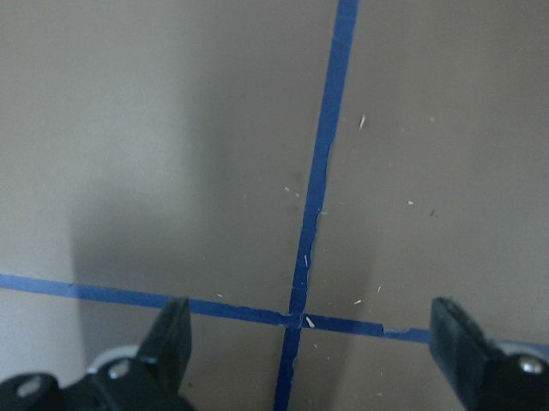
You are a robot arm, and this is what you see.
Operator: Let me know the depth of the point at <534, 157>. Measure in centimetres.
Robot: 21.2
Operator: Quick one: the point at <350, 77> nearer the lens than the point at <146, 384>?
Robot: no
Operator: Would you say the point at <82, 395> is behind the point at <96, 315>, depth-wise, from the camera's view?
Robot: no
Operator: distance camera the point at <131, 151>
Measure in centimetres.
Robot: 22.1
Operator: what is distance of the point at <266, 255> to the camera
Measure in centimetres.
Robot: 23.6
